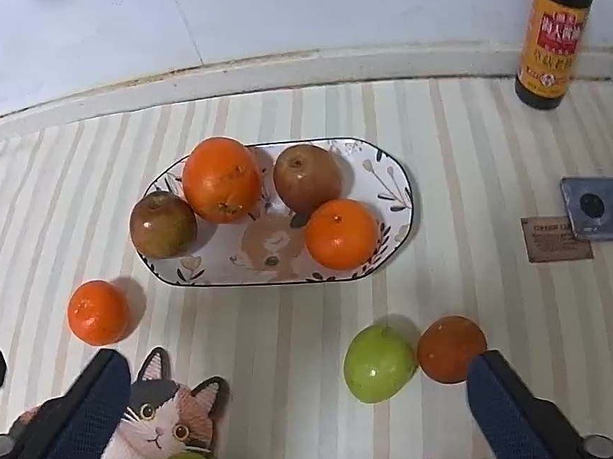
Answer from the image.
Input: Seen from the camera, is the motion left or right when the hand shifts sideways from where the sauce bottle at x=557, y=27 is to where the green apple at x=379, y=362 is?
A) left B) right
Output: A
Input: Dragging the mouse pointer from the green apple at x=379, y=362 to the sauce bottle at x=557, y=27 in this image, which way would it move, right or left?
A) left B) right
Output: B
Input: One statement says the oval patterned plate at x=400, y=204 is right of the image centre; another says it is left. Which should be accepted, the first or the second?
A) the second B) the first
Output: B
